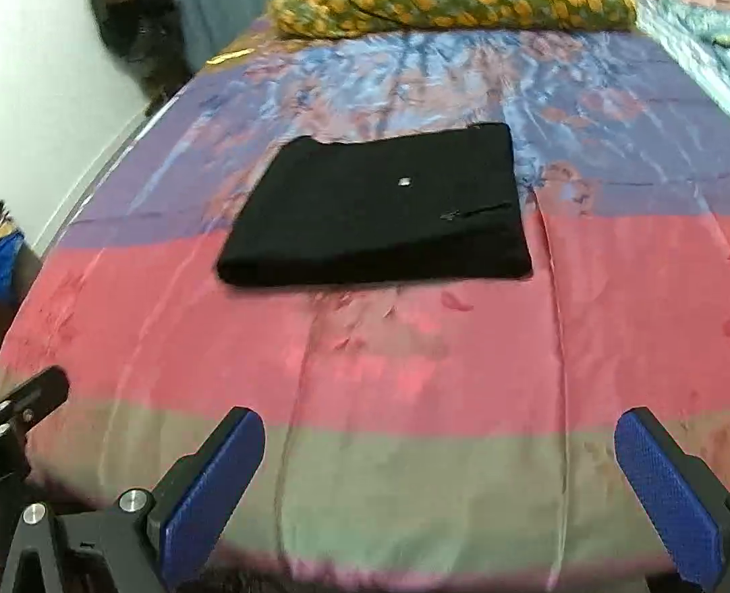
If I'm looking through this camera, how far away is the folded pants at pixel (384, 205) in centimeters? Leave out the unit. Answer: 42.2
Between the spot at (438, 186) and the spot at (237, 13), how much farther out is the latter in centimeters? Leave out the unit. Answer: 155.2
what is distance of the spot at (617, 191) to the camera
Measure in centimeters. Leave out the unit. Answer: 42.4
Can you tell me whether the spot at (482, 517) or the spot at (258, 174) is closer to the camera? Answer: spot at (482, 517)
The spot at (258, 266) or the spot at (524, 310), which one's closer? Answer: spot at (524, 310)
